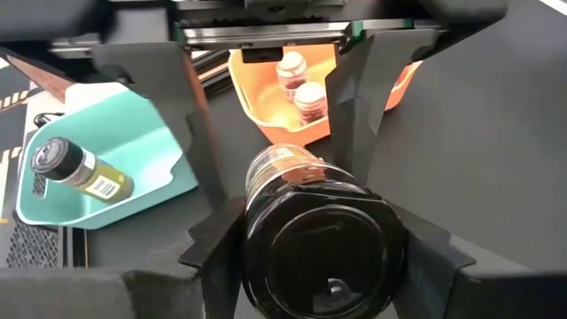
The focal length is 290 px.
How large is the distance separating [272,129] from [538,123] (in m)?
0.297

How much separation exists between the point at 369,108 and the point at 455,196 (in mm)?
239

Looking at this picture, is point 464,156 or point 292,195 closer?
point 292,195

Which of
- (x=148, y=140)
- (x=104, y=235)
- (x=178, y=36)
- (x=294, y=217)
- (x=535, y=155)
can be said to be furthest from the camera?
(x=148, y=140)

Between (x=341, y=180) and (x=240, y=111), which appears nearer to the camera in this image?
(x=341, y=180)

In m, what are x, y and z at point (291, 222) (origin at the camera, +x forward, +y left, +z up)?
(0.071, -0.001, -0.015)

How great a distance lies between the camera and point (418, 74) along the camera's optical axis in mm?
382

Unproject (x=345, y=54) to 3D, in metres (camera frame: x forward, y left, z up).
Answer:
(0.131, -0.027, 0.050)

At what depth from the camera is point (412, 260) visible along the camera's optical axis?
7.4 centimetres

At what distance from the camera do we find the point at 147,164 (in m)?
0.403

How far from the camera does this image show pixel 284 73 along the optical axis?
1.181 feet

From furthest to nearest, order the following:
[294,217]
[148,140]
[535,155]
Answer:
[148,140]
[535,155]
[294,217]

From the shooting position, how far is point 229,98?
0.431 metres

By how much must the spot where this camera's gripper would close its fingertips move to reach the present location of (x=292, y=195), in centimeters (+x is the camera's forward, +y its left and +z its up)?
(-3.9, 0.8, 1.1)

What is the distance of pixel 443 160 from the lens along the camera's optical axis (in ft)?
1.052

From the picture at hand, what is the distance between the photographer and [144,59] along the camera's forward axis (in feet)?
0.306

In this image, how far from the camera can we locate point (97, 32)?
97 millimetres

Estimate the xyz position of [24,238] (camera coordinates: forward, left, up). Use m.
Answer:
(0.381, 0.350, -0.102)

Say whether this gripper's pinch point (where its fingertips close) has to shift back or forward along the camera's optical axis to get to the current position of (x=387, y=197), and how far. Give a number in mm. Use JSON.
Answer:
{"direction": "forward", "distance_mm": 205}

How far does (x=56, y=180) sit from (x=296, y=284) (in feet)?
1.124

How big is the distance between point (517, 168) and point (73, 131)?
0.539 m

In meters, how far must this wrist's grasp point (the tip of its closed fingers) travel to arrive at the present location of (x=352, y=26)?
0.079

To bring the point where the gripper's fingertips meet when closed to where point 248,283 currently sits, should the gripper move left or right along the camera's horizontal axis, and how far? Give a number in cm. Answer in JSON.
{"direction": "left", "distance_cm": 2.0}

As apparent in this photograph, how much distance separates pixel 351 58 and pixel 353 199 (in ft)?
0.245

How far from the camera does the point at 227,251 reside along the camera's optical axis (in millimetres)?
71

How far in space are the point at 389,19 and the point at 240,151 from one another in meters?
0.283

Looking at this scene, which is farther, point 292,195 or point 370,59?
point 370,59
